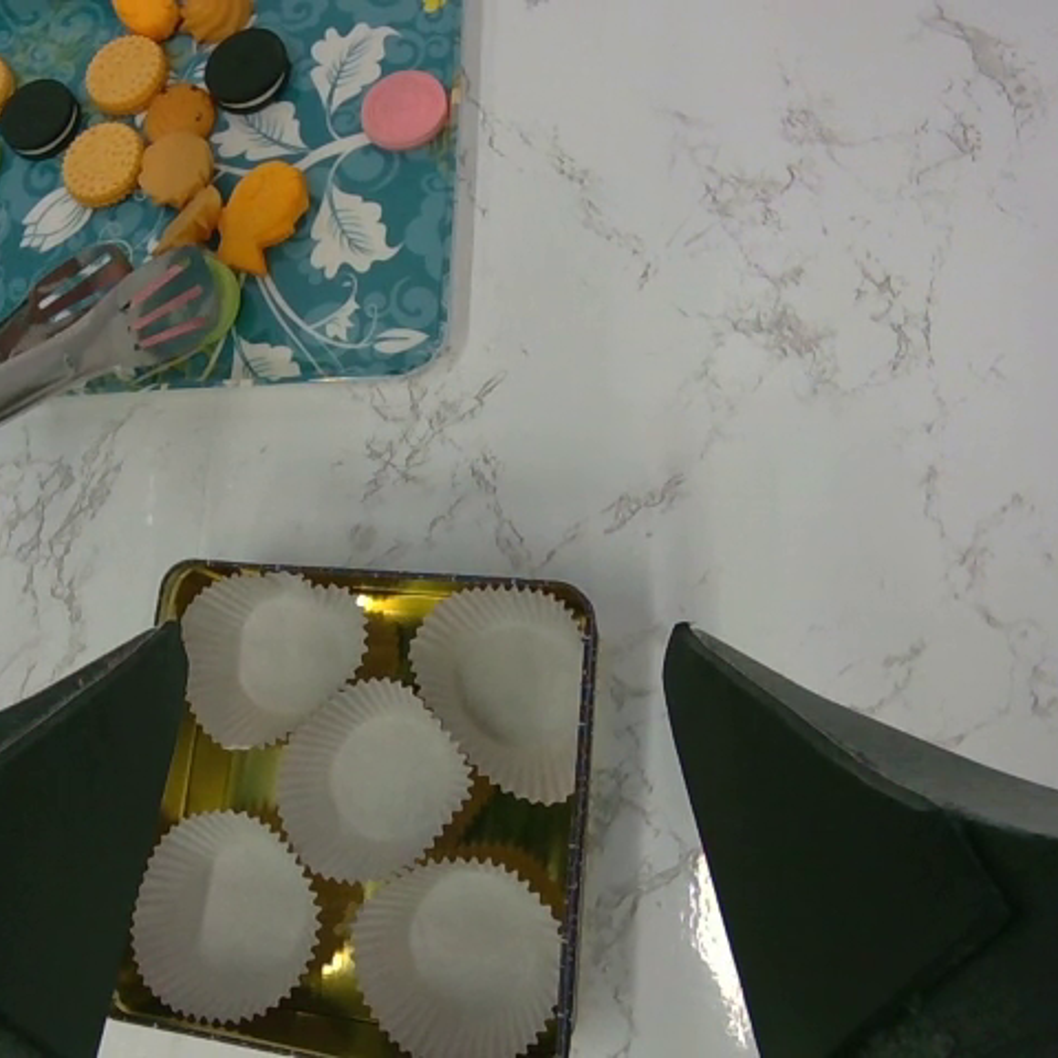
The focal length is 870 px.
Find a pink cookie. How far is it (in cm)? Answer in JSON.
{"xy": [406, 104], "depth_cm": 42.7}
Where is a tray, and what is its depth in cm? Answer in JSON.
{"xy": [325, 1019], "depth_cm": 30.6}
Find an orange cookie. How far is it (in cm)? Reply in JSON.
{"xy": [104, 155], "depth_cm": 45.6}
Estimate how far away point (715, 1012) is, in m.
0.309
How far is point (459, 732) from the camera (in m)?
0.324
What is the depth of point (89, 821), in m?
0.108
